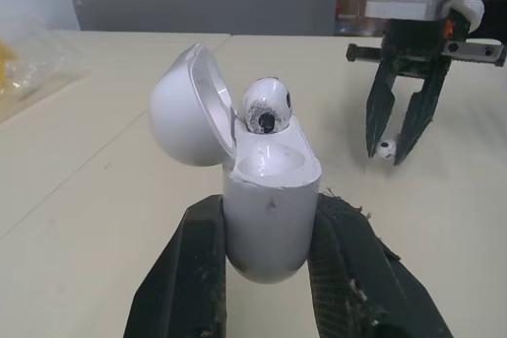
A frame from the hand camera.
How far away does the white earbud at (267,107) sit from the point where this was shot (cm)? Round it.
8

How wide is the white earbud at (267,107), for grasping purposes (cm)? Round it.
1

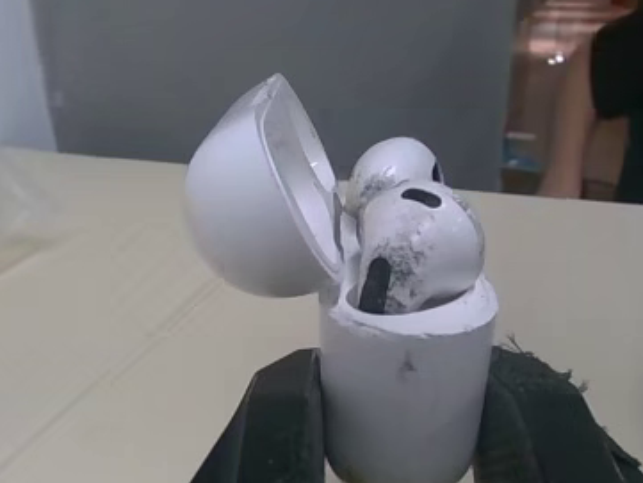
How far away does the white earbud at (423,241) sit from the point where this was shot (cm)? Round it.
7

